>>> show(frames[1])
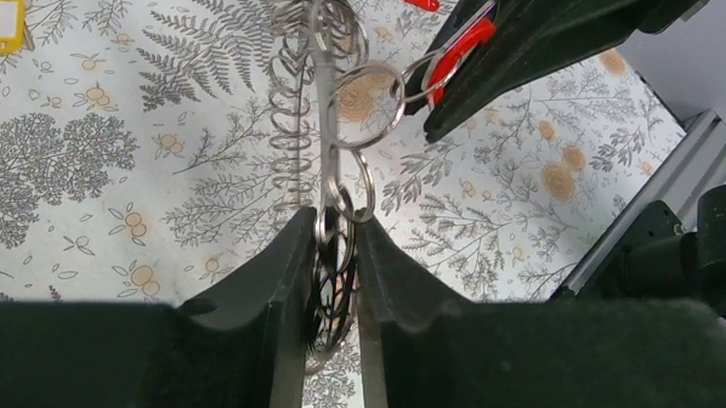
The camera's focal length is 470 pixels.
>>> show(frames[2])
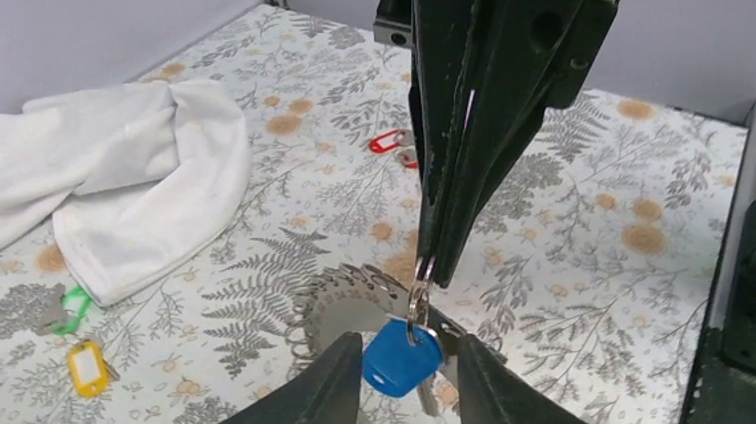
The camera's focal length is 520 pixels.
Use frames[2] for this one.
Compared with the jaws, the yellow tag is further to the left in the image.
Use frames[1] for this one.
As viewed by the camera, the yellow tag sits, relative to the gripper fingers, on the left.
